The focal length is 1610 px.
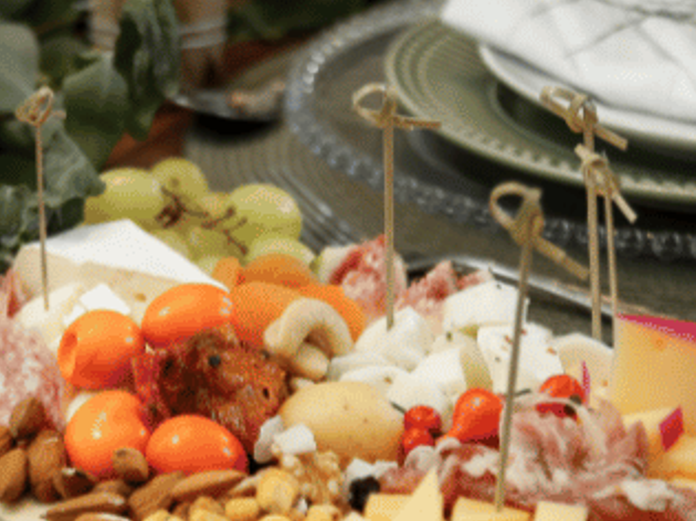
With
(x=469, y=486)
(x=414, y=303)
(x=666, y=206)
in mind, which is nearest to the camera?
(x=469, y=486)

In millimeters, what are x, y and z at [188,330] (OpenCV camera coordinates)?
(-75, 33, 756)

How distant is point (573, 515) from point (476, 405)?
0.08 m

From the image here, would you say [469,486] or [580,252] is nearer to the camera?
[469,486]

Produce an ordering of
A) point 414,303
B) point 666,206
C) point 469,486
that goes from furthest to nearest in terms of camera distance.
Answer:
1. point 666,206
2. point 414,303
3. point 469,486

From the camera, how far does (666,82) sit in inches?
38.2

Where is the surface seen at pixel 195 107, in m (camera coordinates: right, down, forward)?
(-0.11, -0.11, 1.11)

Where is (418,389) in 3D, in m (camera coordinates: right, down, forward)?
(0.03, 0.06, 0.73)

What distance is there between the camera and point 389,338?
0.77m

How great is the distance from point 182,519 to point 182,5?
1.88ft

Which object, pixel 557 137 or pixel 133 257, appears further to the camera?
pixel 557 137

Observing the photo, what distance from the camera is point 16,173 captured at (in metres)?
0.98

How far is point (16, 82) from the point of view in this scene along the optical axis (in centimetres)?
103

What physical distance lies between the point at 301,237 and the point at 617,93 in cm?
21

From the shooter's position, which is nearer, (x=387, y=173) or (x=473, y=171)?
(x=387, y=173)

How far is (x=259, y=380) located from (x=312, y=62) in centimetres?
44

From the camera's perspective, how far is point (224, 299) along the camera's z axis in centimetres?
76

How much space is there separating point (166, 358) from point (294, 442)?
0.25 ft

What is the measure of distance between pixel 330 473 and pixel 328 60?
54cm

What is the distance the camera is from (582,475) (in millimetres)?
660

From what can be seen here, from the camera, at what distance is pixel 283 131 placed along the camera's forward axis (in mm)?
1124

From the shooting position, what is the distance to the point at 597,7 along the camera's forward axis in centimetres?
107

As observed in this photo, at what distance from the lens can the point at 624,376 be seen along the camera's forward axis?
2.37 feet
